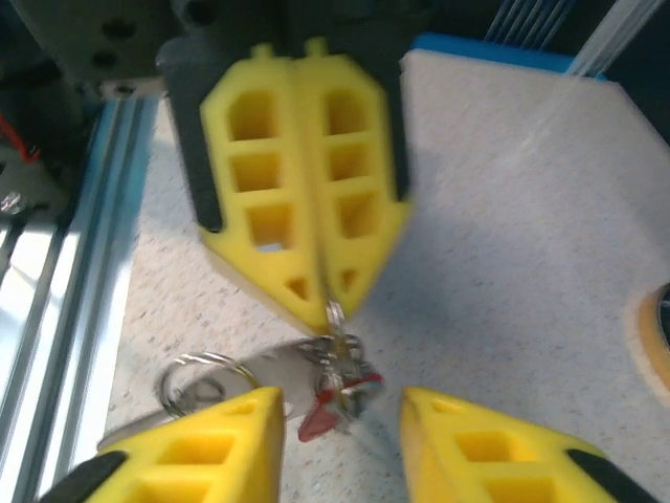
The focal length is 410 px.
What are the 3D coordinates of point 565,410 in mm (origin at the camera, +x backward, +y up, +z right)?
(-325, -124, 184)

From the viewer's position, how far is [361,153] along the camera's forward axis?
9.4 cm

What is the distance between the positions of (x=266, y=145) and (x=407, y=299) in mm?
281

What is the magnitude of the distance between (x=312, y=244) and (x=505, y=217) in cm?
39.4

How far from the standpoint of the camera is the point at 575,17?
0.671 metres

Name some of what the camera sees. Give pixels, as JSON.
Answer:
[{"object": "blurred red key", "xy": [326, 414]}]

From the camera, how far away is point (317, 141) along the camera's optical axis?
0.289 ft

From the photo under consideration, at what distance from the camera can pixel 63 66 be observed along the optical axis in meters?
0.100

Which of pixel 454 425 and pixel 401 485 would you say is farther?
pixel 401 485

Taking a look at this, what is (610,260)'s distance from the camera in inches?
17.25

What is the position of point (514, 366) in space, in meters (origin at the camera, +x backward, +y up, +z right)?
(-0.337, -0.091, 0.147)

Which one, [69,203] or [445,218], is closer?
[69,203]

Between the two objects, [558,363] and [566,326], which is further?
[566,326]

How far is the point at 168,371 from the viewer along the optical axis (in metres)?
0.266

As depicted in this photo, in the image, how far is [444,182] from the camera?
0.444 meters

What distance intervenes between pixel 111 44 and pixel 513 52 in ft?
2.475

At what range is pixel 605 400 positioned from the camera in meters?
0.339

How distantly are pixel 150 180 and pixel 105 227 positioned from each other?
2.23 inches
